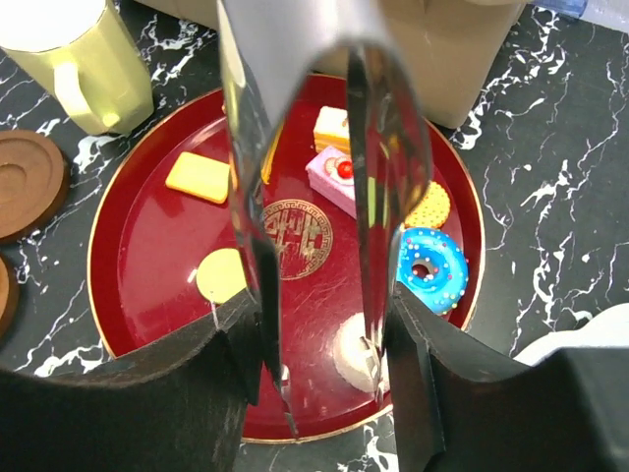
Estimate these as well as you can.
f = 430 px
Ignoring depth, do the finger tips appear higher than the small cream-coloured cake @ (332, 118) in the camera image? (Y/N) N
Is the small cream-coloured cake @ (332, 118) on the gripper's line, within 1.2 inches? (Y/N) N
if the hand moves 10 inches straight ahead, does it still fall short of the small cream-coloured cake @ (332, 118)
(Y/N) N
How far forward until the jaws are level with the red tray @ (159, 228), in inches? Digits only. 6.1
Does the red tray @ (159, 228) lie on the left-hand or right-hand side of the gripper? left
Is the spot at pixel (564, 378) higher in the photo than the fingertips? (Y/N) N
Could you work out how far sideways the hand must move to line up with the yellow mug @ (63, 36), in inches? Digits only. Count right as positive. -7.2
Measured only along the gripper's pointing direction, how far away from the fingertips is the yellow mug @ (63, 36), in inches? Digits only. 8.4
